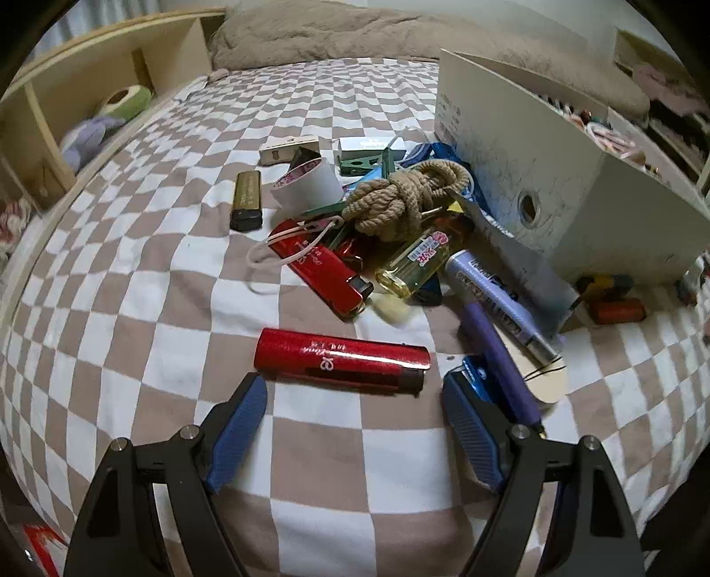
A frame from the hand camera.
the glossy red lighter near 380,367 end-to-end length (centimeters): 7.8
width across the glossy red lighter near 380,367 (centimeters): 2.1
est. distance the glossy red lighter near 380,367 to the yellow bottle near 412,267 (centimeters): 5.3
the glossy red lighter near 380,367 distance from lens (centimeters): 11.7
